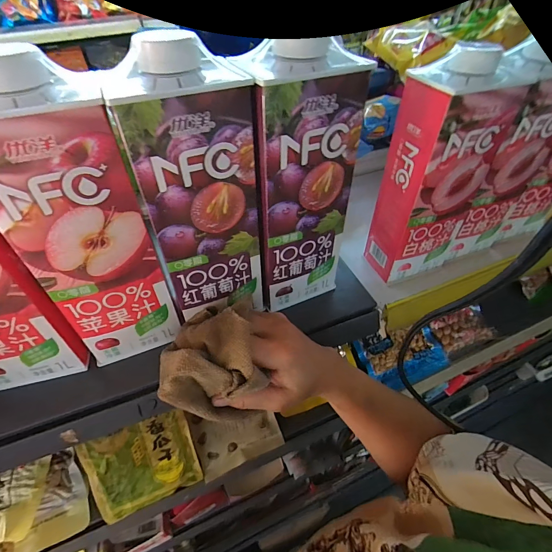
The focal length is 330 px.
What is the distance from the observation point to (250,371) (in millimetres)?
257

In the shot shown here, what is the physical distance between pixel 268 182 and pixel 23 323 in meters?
0.233

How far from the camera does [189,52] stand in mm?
204

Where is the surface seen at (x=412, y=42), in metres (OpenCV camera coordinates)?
(0.232, -0.399, 0.556)

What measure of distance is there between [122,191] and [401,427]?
0.347 metres

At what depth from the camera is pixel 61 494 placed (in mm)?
460

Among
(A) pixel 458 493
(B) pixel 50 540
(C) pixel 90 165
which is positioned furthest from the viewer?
(B) pixel 50 540

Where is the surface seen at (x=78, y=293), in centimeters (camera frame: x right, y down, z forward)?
(-16.1, 1.4, 26.6)

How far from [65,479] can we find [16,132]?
0.497 m

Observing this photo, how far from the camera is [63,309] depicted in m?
0.271

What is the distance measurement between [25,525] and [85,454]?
131mm

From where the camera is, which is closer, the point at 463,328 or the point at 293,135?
the point at 293,135

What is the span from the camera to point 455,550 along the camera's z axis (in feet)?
0.702

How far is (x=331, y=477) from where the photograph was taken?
0.949 m

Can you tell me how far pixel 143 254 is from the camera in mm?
268

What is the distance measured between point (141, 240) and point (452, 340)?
59.8 centimetres

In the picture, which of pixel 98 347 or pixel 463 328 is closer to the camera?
pixel 98 347

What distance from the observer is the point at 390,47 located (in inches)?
23.11

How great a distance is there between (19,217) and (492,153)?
0.419 m

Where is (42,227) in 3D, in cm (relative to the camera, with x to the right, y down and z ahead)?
(-15.8, -3.3, 22.1)

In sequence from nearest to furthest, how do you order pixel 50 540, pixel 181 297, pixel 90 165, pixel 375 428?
pixel 90 165 < pixel 181 297 < pixel 375 428 < pixel 50 540

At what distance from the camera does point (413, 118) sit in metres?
0.316
